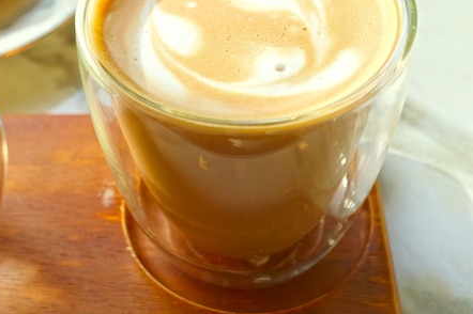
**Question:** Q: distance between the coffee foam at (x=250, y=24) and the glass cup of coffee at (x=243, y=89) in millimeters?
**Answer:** 24 millimeters.

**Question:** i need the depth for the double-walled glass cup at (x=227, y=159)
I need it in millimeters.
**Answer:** 295 millimeters.

